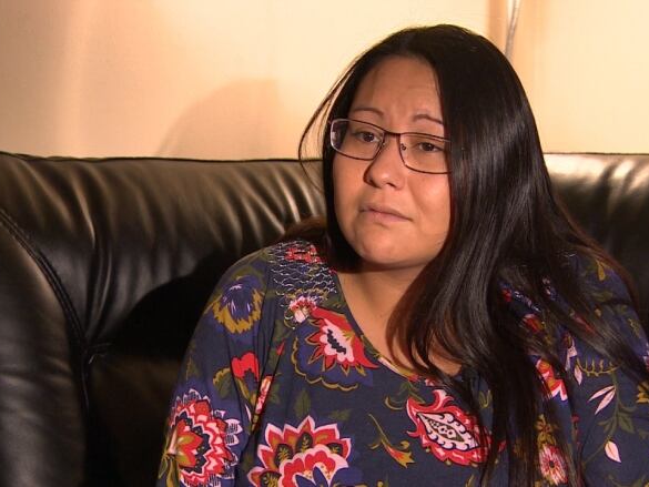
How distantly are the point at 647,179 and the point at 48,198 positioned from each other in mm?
987

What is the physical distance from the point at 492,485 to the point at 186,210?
0.64m

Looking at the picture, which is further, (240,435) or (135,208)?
(135,208)

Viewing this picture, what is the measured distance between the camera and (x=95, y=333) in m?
1.35

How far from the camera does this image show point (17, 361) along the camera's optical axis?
1.21 meters

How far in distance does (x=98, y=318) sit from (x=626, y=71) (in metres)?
1.43

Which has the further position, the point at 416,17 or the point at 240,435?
the point at 416,17

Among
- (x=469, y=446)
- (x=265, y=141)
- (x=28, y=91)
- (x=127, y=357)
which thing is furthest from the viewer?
(x=265, y=141)

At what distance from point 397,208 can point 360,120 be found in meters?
0.13

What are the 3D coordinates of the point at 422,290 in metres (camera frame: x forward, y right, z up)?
(1.21, 0.12, -0.06)

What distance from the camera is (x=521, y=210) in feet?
3.93

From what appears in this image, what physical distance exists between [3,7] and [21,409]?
2.65 feet

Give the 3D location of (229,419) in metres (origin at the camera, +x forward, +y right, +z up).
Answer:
(1.16, -0.12, -0.22)

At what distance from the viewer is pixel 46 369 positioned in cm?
123

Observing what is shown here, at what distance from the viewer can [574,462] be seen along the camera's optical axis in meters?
1.15

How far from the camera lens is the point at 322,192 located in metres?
1.54

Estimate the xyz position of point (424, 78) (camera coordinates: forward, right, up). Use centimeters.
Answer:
(115, 12, 20)

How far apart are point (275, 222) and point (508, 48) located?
89 centimetres

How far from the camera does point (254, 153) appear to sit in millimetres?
2017

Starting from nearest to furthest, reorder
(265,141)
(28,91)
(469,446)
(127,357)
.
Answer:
(469,446) < (127,357) < (28,91) < (265,141)

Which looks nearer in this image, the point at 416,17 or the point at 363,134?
the point at 363,134

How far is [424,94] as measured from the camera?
3.74ft

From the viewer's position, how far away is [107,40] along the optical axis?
5.83ft
